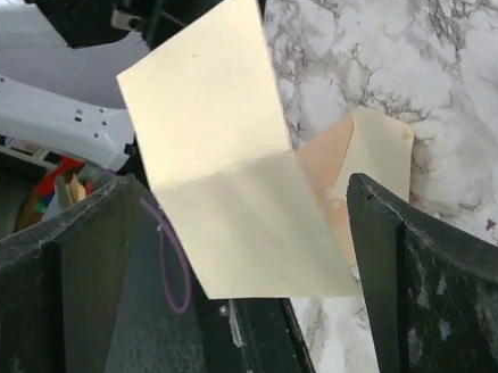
approach-axis distance from the fingertips to the open-flapped envelope at [231, 187] - 28 mm.
lateral gap from the gripper to the open-flapped envelope at [231, 187] - Left by 7 mm.
